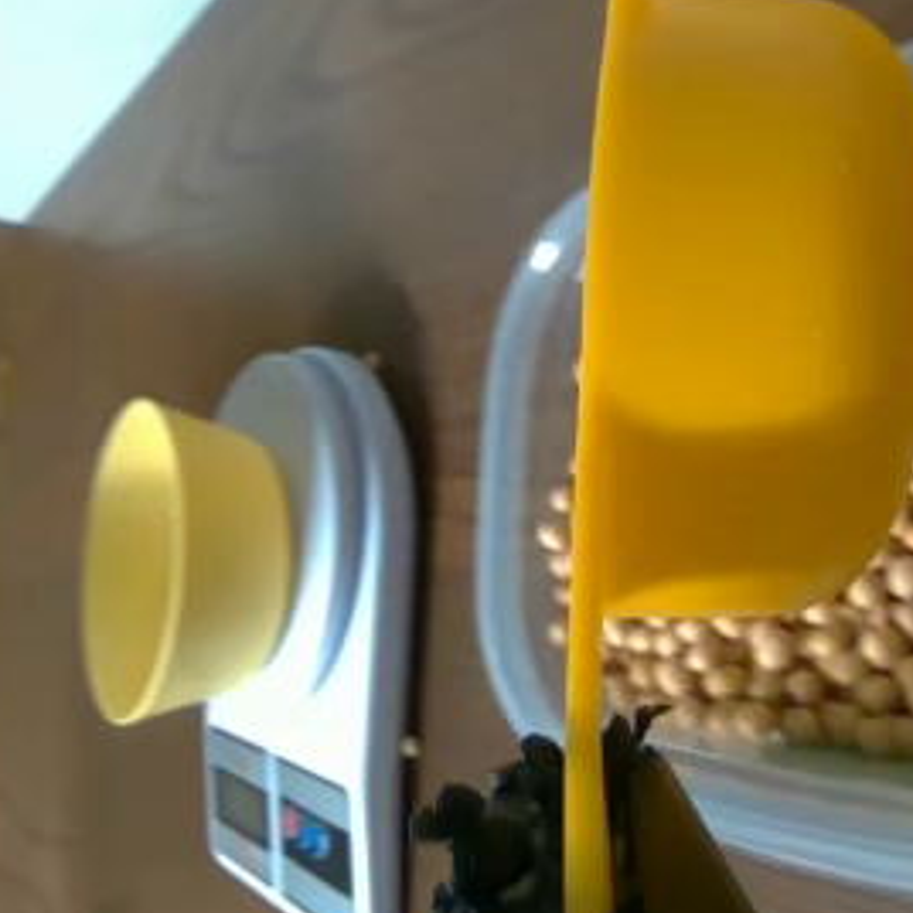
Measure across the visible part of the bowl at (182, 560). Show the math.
Physical size: about 10.1 cm
Edge pixels: (187, 413), (187, 703)
Size in the image = 703 - 413 = 290 px
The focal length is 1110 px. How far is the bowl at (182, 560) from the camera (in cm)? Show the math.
Distance from the camera = focal length * physical size / size in the image = 1110 * 10.1 / 290 = 38.7 cm
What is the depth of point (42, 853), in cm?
79.3
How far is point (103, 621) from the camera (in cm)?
44.7
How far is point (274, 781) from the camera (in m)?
0.436
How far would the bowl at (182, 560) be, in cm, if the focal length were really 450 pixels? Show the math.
Distance from the camera = focal length * physical size / size in the image = 450 * 10.1 / 290 = 15.7 cm
